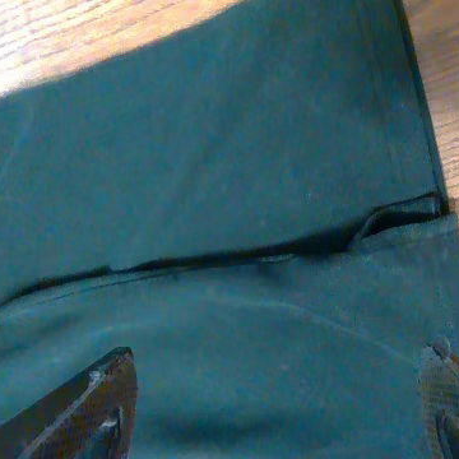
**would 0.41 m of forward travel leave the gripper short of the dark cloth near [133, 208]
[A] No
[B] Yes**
A

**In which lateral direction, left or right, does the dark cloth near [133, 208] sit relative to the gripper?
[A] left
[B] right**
A

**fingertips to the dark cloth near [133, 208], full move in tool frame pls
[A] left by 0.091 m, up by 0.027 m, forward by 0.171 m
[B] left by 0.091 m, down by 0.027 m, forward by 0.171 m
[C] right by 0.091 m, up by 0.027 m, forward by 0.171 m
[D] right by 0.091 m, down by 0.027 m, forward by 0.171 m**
B

